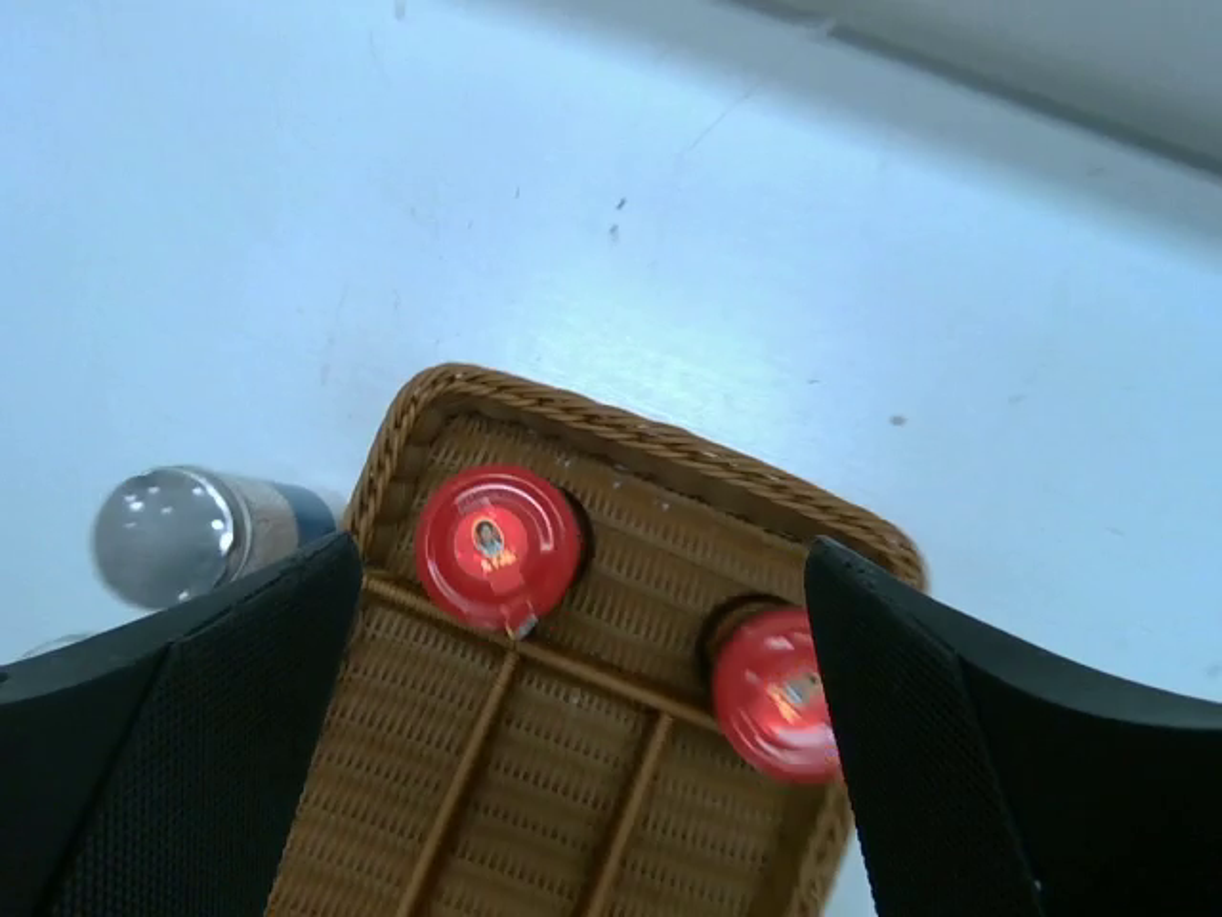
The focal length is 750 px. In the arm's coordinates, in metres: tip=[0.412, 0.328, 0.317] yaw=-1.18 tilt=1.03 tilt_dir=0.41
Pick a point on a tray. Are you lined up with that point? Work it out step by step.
Tray: at (554, 772)
Going straight down, the gripper lands at: (608, 571)
Gap right in the picture ≈ -0.028 m
Gap up in the picture ≈ -0.114 m
Picture right, in the arm's axes = (cos(yaw), sin(yaw)) = (cos(-1.18), sin(-1.18)) = (0.381, -0.925)
Picture up, in the arm's axes = (-sin(yaw), cos(yaw)) = (0.925, 0.381)
Move = gap right × picture right + gap up × picture up = -0.028 × (0.381, -0.925) + (-0.114) × (0.925, 0.381) = (-0.116, -0.018) m
Target = tip + move = (0.412, 0.328) + (-0.116, -0.018) = (0.296, 0.310) m
Distance to move = √((-0.116)² + (-0.018)²) = 0.117 m
Lined up (within 0.02 m)? 0.117 ≥ 0.02, so no
